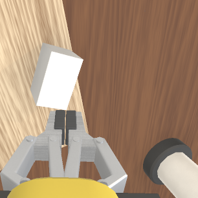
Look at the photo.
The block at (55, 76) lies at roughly 8.3 inches from the camera.
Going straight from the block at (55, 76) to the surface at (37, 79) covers 1.2 inches.
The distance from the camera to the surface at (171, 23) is 11.9 inches.
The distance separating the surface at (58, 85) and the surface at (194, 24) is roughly 8.8 inches.
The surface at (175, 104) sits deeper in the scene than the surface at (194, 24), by 2.1 inches.
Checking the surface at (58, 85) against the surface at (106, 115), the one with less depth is the surface at (58, 85).
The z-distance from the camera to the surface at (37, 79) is 9.1 inches.
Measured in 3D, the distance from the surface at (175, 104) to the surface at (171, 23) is 5.3 inches.
